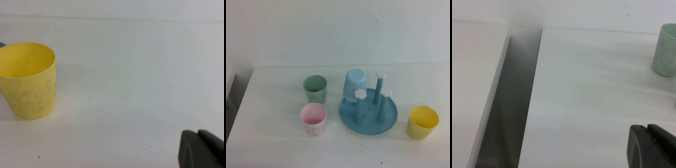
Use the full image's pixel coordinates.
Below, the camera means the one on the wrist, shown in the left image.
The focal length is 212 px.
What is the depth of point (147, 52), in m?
0.461
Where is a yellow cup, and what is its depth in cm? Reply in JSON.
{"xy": [28, 79], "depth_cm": 23.6}
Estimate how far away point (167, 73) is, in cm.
40.4
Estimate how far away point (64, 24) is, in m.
0.532
